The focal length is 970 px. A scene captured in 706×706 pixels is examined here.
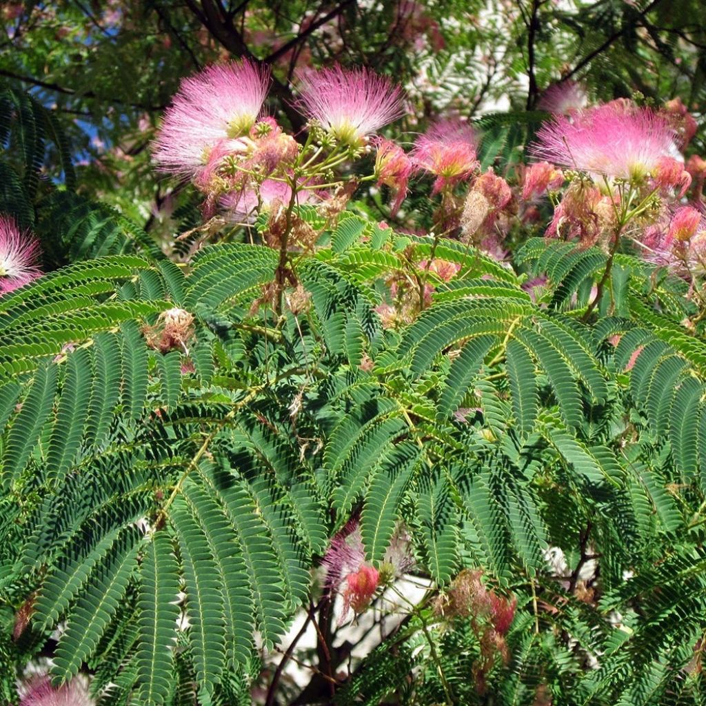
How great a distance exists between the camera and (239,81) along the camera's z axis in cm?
240

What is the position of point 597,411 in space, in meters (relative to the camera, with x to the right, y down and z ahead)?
(0.54, 0.13, 2.13)

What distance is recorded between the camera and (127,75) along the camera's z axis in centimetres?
526

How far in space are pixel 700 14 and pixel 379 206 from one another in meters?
2.24

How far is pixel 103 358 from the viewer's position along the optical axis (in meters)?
2.04

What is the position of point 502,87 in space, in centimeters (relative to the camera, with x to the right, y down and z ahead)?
(88, -157, 574)

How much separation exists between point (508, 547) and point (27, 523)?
3.23 ft

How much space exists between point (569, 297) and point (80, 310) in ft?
4.18

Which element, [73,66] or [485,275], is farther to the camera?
[73,66]

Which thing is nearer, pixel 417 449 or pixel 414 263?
pixel 417 449

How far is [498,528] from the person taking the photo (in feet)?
6.65

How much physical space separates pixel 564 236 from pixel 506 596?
111cm

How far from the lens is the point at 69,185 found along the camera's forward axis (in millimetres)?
3998

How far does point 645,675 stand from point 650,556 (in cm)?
29

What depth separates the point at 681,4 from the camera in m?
4.86

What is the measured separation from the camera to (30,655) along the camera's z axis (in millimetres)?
2500

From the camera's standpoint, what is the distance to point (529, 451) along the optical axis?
2223 mm

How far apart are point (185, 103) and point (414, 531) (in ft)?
4.05

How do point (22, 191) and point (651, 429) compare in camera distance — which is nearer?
point (651, 429)

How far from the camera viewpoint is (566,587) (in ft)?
11.0

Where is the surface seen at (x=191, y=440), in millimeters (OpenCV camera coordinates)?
(-339, 184, 2033)

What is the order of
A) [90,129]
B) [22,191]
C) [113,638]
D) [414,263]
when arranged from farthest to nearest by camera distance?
[90,129], [22,191], [414,263], [113,638]

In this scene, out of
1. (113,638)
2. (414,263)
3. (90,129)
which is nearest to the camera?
(113,638)
